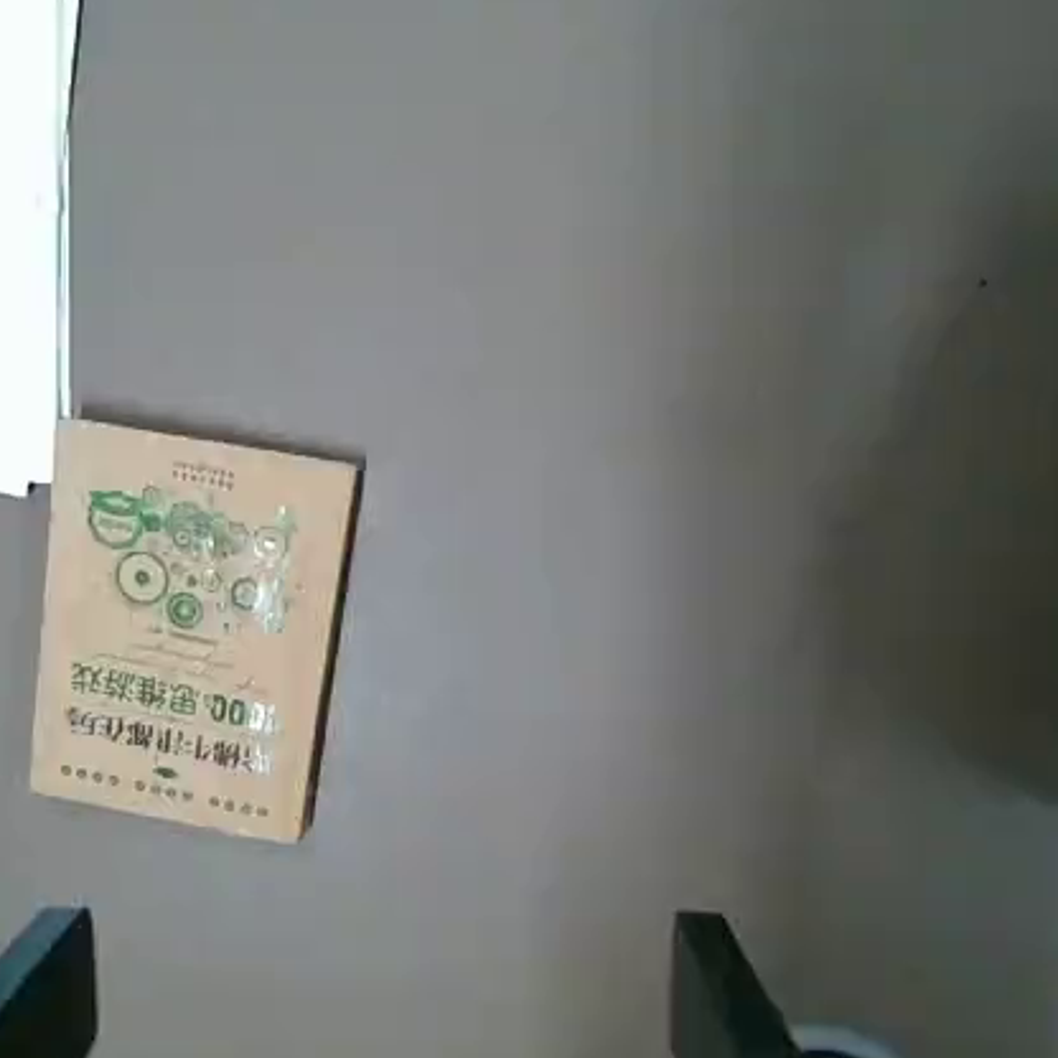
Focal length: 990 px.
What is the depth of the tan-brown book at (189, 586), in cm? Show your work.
Actual size ≈ 22.9 cm
Edges: (157, 815), (210, 442)
Apparent size = √((210 - 157)² + (815 - 442)²) = 377 px
Depth = focal length · actual size / apparent size = 990 · 22.9 / 377 = 60.1 cm
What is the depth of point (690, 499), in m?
0.550
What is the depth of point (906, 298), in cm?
51.9
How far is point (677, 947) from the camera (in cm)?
13.4
